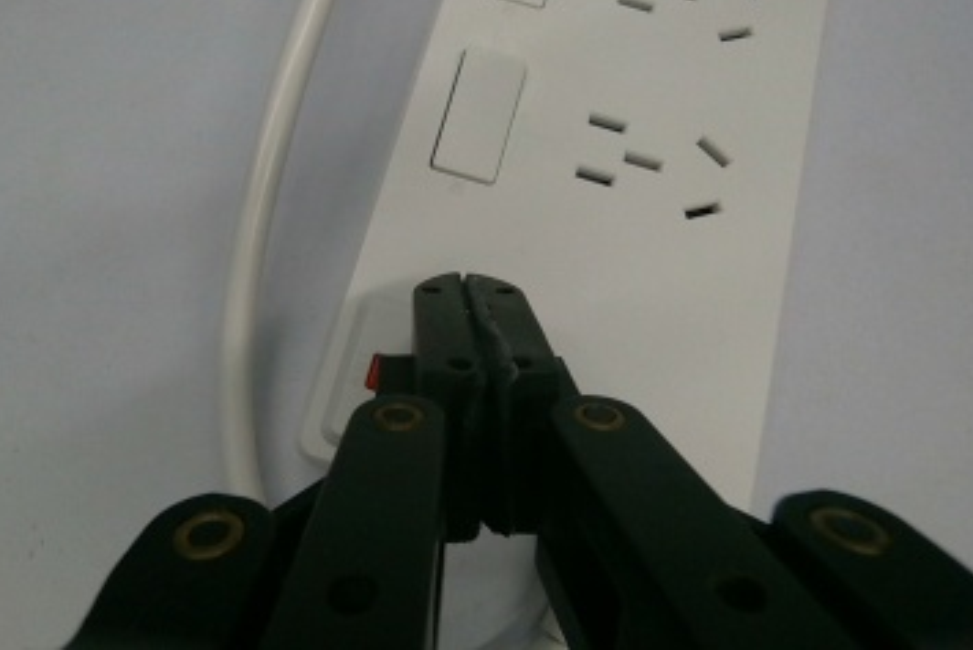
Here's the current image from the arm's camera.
Q1. I'm curious how wide the square white button located at (478,113) is. (in inches)
A1. Measured across, the square white button located at (478,113) comes to 0.5 inches.

